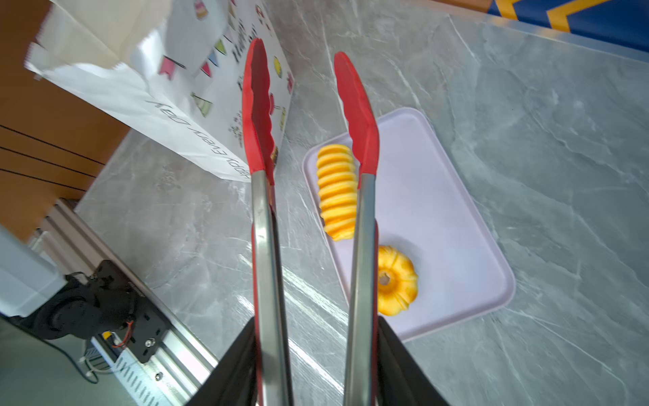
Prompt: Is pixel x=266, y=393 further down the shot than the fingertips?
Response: yes

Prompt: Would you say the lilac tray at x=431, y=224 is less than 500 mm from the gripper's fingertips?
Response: yes

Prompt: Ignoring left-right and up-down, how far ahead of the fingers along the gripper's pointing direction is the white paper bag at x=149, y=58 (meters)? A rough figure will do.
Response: 0.14

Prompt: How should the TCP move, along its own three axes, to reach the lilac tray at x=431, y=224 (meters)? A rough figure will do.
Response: right 0.17, then down 0.10, then forward 0.23

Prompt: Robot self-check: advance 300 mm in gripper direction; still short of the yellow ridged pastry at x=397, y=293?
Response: no

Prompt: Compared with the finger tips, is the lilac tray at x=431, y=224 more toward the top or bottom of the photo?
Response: top

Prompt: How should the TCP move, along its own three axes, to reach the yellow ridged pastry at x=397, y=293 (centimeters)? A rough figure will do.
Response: right 10, then down 14, then forward 15

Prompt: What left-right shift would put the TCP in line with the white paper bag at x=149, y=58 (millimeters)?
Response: left 130

